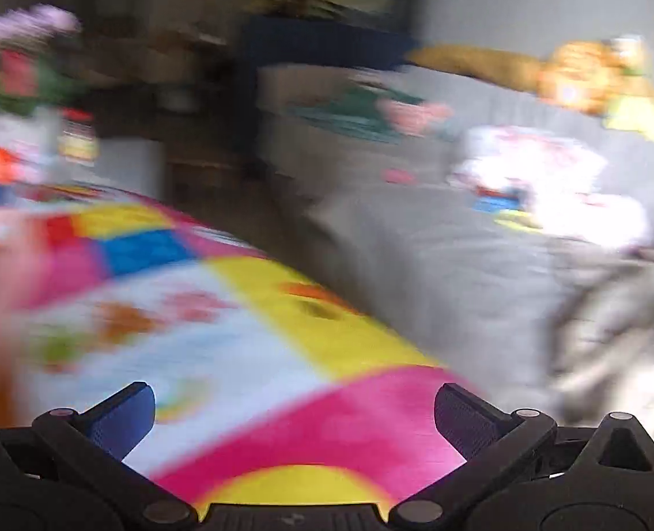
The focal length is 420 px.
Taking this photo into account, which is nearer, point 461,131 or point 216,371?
point 216,371

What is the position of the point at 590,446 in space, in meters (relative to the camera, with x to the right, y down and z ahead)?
(0.054, 0.035, 0.068)

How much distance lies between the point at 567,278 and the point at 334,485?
22.54 inches

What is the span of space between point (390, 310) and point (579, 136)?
2.530ft

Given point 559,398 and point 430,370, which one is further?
point 559,398

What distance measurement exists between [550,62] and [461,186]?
665 millimetres

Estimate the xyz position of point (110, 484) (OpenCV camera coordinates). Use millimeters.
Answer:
(-35, 36, 57)

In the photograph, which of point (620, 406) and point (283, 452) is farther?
point (620, 406)

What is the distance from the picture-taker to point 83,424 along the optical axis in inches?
3.26

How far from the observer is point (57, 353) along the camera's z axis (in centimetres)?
26.4

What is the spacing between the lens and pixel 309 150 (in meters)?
1.32

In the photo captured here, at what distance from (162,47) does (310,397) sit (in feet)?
12.90

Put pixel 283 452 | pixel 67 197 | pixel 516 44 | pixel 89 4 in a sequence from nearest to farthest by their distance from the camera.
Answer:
pixel 283 452 < pixel 67 197 < pixel 516 44 < pixel 89 4

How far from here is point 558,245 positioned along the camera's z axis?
73.6 centimetres

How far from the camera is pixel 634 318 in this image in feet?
1.39

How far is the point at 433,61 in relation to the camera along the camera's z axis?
1.76 meters

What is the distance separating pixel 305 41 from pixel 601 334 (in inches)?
80.15

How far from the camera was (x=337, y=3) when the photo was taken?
218.4 cm

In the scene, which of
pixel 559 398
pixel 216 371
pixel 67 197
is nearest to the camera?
pixel 216 371

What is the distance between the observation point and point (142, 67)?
11.150ft

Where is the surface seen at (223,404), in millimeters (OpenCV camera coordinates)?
(-62, 84, 245)

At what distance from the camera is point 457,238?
0.75 meters

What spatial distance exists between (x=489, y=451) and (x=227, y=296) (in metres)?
0.29
